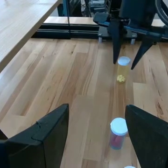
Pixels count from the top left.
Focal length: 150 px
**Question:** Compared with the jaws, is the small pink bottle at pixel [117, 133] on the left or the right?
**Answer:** Pretty sure it's right.

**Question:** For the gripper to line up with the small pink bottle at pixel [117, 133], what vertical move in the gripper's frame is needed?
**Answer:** Approximately 3 inches down.

